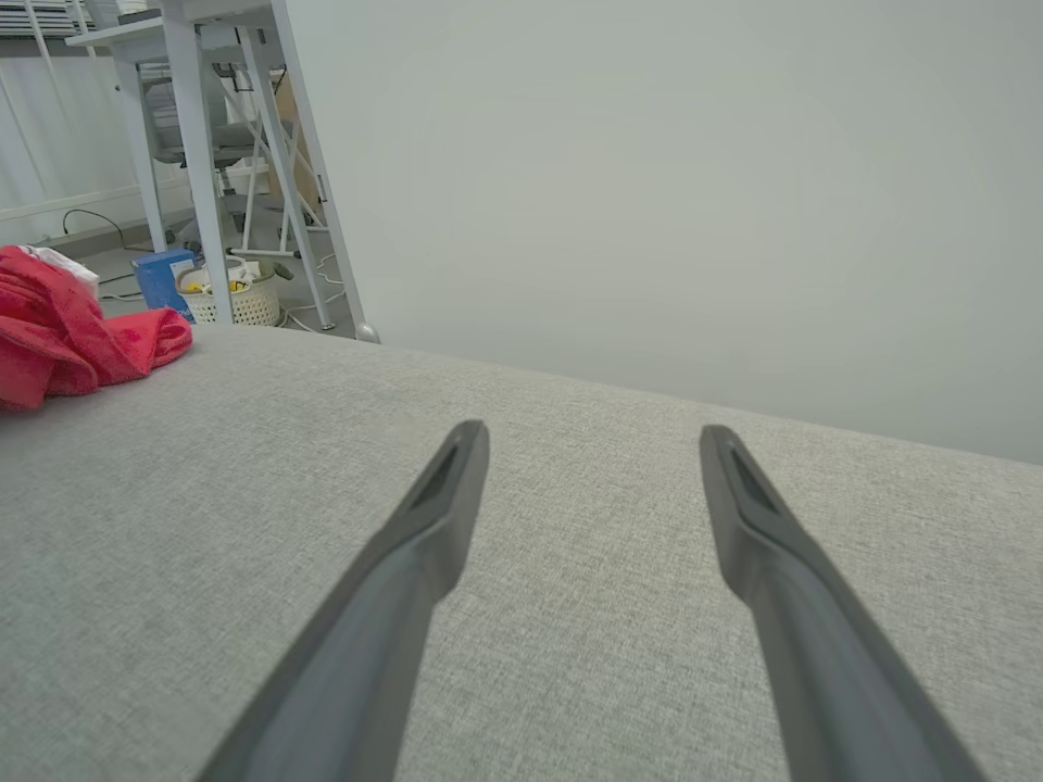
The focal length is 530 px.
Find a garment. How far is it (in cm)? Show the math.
Pixel: (22, 326)
Opposite edges: (9, 245), (49, 396)
Apparent size = sqrt((49 - 9)**2 + (396 - 245)**2) = 156 px
Real size ~ 10.1 cm
Depth = focal length * real size / apparent size = 530 * 10.1 / 156 = 34.3 cm
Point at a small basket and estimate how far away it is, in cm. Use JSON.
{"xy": [259, 303], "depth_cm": 140.5}
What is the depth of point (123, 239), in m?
2.428
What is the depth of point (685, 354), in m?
0.559
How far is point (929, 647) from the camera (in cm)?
17.5
